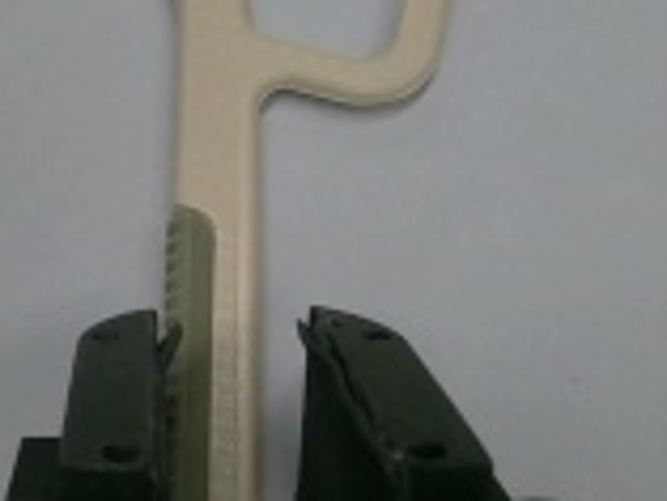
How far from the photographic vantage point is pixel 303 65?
0.431ft

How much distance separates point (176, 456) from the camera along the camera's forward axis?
90 mm

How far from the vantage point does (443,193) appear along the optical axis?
0.423 ft

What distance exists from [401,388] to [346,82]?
0.201 ft

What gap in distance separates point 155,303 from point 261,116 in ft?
0.125

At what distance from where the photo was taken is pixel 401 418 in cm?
7.7

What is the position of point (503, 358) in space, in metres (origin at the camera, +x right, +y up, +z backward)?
(0.020, -0.014, -0.120)

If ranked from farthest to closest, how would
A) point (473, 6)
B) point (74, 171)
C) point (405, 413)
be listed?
point (473, 6) > point (74, 171) > point (405, 413)

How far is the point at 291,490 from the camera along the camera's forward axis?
9.5 cm

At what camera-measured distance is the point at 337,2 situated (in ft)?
0.458

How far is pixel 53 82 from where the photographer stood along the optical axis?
0.412 feet

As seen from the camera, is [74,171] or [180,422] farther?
[74,171]

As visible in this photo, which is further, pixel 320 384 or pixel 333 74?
pixel 333 74

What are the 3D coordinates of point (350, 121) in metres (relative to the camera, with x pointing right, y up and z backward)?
(0.002, 0.017, -0.131)

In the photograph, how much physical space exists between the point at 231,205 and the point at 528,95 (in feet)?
0.152

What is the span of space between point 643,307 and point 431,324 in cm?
2.7

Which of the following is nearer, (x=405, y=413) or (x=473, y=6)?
(x=405, y=413)

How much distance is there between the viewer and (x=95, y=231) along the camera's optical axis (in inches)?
4.60

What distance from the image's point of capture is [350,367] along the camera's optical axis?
0.085 m

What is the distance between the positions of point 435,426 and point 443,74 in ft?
0.237

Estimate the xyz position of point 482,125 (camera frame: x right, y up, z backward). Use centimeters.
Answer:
(1.9, 1.7, -13.5)

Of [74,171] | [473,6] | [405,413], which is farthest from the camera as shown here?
[473,6]
